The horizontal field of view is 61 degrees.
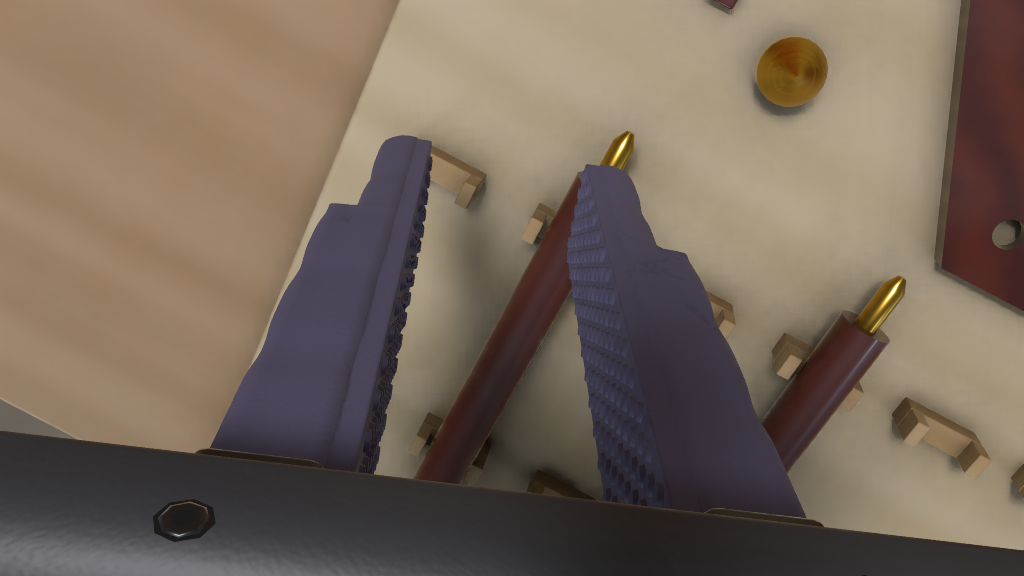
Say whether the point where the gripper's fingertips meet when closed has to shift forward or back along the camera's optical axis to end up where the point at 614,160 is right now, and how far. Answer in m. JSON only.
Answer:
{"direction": "forward", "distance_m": 0.046}

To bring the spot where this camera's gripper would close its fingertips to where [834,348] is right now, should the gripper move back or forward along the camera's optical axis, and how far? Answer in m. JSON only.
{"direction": "forward", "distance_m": 0.053}

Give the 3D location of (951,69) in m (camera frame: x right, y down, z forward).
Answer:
(0.124, -0.062, 0.247)

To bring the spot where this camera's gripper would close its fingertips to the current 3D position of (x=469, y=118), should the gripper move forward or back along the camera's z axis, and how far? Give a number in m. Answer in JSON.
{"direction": "forward", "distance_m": 0.068}

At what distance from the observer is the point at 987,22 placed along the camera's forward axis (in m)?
0.234

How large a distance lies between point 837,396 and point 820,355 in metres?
0.013

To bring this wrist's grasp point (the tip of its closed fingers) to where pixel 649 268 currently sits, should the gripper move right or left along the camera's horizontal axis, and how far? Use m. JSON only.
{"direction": "right", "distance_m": 0.027}

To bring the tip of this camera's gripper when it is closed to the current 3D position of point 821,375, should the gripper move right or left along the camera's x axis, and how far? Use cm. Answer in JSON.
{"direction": "right", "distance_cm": 9.6}

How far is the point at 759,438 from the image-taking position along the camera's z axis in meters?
0.113

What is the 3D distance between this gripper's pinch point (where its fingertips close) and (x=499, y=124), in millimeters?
74

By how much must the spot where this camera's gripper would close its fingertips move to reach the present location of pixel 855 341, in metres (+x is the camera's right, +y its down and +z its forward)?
(0.103, 0.037, 0.049)

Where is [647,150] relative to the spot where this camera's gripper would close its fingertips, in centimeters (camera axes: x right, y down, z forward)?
(4.4, -2.1, 6.2)

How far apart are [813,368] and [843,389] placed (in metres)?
0.010

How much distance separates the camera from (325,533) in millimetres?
72

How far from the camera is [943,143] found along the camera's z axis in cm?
25.4

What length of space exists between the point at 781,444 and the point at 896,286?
2.34 inches

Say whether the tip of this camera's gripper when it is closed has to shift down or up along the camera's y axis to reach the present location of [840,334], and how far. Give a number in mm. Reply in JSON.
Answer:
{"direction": "down", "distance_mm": 35}

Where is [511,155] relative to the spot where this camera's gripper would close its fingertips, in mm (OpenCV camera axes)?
(2, -21, 70)

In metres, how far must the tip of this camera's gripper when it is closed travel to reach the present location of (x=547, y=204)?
0.076

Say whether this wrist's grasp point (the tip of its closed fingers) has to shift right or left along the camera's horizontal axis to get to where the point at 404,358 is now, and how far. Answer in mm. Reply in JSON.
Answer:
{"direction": "left", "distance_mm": 36}
